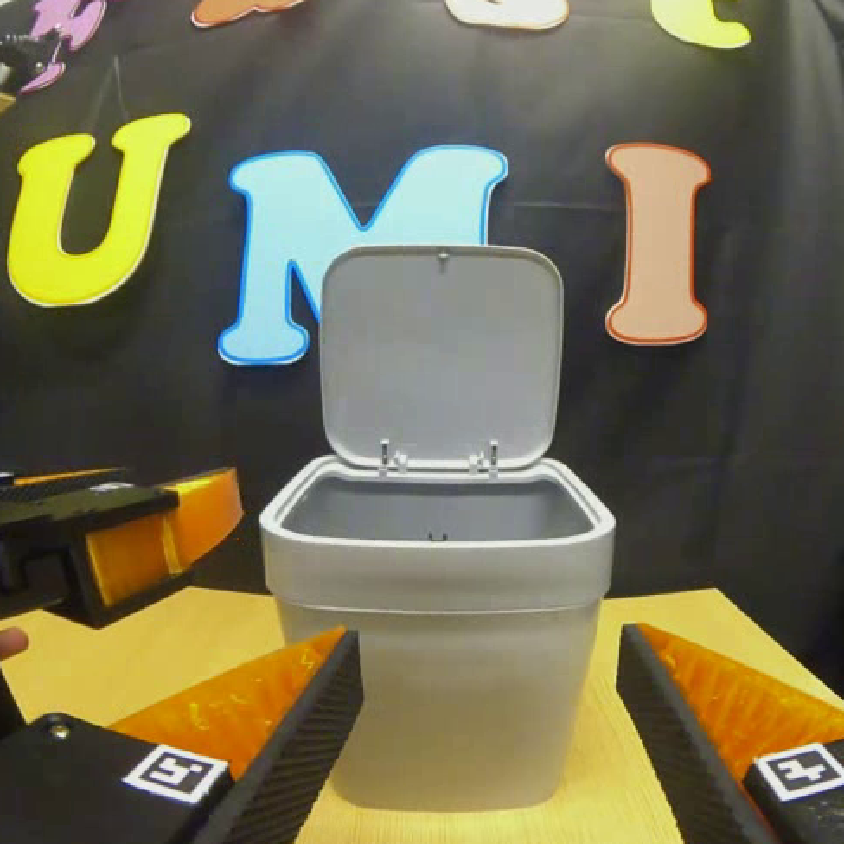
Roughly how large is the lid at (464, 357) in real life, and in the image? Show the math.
Actual size ≈ 19.1 cm
Edge pixels: (320, 357), (559, 357)
Size in the image = 559 − 320 = 239 px
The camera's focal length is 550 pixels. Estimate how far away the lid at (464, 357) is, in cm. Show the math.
Depth = focal length × actual size / size in the image = 550 × 19.1 / 239 = 44.0 cm
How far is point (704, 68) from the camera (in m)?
0.628
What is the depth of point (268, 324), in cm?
60.1
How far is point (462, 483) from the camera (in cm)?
45.4
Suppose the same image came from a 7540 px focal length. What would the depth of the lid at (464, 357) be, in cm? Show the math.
Depth = focal length × actual size / size in the image = 7540 × 19.1 / 239 = 602.6 cm
